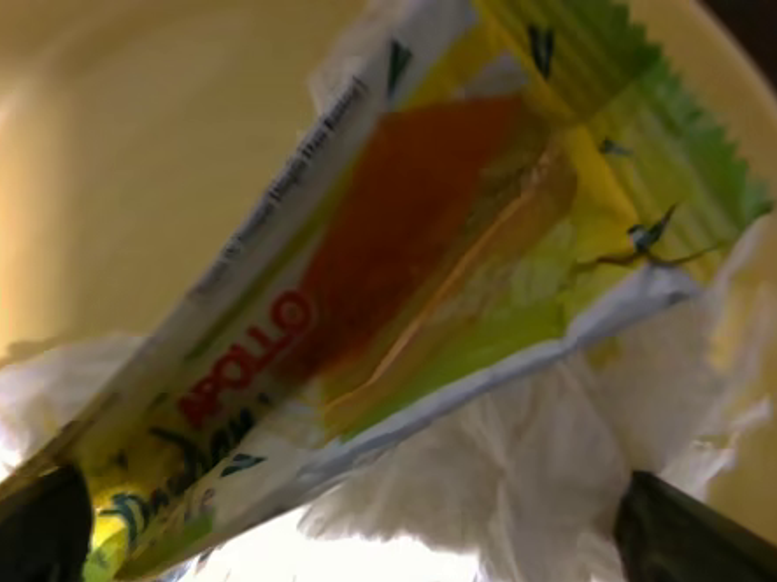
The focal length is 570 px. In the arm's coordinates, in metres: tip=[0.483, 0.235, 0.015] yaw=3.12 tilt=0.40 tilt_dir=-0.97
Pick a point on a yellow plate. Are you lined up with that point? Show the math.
Yellow plate: pixel (69, 134)
Where the gripper would land: (367, 482)
Gap right in the picture: about -0.063 m
Gap up in the picture: about 0.069 m
Picture right, in the arm's axes = (cos(yaw), sin(yaw)) = (cos(3.12), sin(3.12)) = (-1.000, 0.022)
Picture up, in the arm's axes = (-sin(yaw), cos(yaw)) = (-0.022, -1.000)
Move = gap right * picture right + gap up * picture up = -0.063 * (-1.000, 0.022) + 0.069 * (-0.022, -1.000) = (0.061, -0.070) m
Target = tip + move = (0.483, 0.235) + (0.061, -0.070) = (0.544, 0.165) m
Length of the move = sqrt(0.061^2 + (-0.070)^2) = 0.093 m
Lined up (within 0.02 m)? 0.093 >= 0.02, so no
